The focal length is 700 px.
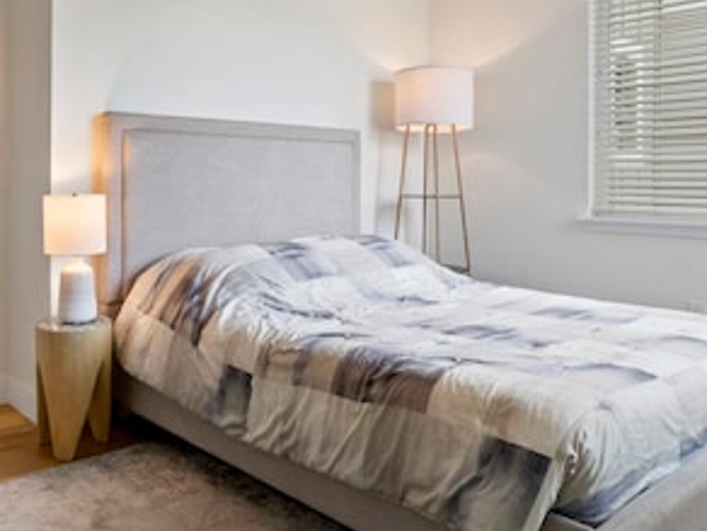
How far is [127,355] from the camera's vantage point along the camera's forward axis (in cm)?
281

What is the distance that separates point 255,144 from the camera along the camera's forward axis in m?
3.43

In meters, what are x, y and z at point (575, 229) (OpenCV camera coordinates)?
(1.17, -0.22, 3.97)

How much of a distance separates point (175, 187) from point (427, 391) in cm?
170

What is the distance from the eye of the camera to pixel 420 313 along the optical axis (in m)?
2.76

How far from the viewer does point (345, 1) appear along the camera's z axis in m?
3.95

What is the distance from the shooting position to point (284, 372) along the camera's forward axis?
7.23 feet

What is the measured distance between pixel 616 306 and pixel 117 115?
2135 millimetres

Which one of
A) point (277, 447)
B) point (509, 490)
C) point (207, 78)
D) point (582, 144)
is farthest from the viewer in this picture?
point (582, 144)

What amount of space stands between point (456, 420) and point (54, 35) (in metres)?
2.19

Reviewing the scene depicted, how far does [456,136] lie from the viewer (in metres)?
4.41

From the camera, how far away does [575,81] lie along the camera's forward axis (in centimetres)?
387

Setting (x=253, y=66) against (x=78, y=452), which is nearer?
(x=78, y=452)

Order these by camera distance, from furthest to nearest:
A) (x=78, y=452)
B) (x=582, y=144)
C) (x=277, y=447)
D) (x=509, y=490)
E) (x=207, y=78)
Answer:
(x=582, y=144)
(x=207, y=78)
(x=78, y=452)
(x=277, y=447)
(x=509, y=490)

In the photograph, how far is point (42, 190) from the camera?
9.34 feet

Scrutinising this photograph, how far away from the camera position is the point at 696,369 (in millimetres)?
2081

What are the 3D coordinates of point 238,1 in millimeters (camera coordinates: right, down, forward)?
(-588, -1345, 3400)

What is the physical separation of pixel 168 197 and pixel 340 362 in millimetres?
1373

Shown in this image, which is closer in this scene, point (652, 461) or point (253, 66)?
point (652, 461)

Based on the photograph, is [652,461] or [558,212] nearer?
[652,461]

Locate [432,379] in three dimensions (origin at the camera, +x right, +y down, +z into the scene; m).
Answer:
(0.19, 0.28, 1.87)

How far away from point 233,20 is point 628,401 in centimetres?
254

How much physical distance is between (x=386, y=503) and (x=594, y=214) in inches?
97.4
